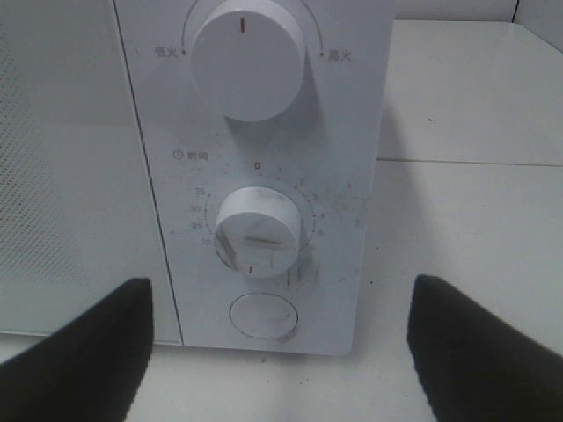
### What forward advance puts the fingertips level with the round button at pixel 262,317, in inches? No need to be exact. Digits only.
3

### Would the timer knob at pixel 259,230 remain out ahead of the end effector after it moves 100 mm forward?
no

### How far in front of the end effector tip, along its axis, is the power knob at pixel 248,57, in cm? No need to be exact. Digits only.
4

